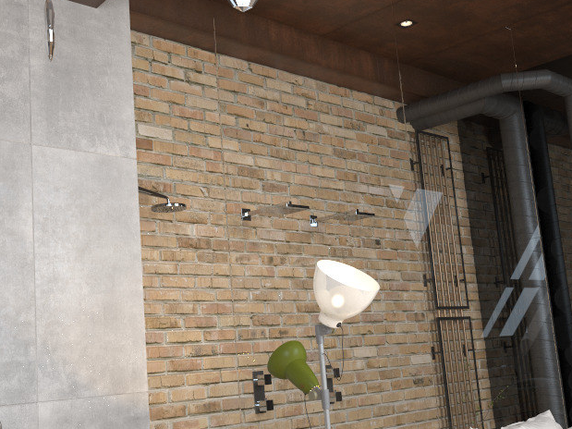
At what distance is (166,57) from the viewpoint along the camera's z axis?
4864 mm

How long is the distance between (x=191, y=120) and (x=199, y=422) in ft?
5.79

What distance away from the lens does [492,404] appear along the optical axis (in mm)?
4768

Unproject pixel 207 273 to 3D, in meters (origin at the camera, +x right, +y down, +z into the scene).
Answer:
(-0.46, 0.34, 4.79)

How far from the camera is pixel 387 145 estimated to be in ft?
14.7

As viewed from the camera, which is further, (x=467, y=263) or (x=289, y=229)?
(x=467, y=263)

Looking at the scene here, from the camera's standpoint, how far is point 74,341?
360 cm

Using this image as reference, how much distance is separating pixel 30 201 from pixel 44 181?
12 centimetres

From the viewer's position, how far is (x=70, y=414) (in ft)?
11.6

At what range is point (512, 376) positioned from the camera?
499 centimetres

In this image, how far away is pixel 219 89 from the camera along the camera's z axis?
364 centimetres

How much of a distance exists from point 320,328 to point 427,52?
7.62 feet

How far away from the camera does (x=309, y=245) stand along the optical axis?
3.88 m

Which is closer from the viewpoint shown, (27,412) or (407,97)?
(27,412)

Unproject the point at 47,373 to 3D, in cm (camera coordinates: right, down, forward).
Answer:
(-102, 68, 348)

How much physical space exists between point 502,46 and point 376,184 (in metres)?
1.94

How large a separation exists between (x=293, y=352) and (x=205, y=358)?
1.42m

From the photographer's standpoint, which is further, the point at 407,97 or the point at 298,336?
the point at 407,97

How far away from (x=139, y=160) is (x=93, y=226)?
0.88m

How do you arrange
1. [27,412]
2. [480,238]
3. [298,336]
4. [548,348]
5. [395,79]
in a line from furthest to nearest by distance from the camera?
1. [548,348]
2. [480,238]
3. [395,79]
4. [298,336]
5. [27,412]

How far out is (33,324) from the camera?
11.4 ft

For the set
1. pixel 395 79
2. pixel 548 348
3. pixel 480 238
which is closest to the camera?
pixel 395 79

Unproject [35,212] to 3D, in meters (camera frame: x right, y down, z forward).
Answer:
(-1.11, -0.01, 3.58)
